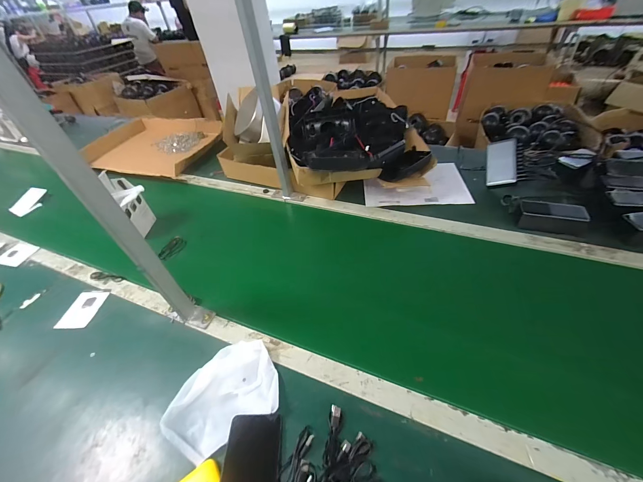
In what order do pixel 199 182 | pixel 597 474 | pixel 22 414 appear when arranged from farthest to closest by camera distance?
pixel 199 182 → pixel 22 414 → pixel 597 474

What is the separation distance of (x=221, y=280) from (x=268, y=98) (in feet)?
1.93

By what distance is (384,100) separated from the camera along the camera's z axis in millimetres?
997

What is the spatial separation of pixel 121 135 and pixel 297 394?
4.299 ft

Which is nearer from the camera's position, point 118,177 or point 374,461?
point 374,461

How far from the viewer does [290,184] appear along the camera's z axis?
2.678 ft

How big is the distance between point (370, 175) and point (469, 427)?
0.55 m

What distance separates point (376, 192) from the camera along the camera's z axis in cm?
81.5

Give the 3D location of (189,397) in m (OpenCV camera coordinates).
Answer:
(-0.200, 0.238, 0.415)

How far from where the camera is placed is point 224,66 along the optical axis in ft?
7.27

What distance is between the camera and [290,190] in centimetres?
82.1

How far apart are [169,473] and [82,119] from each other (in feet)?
5.92

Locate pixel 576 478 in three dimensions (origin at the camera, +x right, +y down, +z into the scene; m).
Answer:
(0.321, 0.299, 0.344)

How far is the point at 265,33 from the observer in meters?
2.21

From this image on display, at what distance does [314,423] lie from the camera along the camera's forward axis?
16.20 inches

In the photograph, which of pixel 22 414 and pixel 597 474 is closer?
pixel 597 474

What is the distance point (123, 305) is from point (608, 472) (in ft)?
2.77

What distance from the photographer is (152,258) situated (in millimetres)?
450

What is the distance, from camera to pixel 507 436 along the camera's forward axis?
37.6cm

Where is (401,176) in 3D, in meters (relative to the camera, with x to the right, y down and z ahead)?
(0.205, -0.165, 0.702)

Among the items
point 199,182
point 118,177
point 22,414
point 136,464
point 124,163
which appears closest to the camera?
point 136,464

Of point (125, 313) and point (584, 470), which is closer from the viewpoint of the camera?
point (584, 470)

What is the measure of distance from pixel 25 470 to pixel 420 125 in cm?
217.3
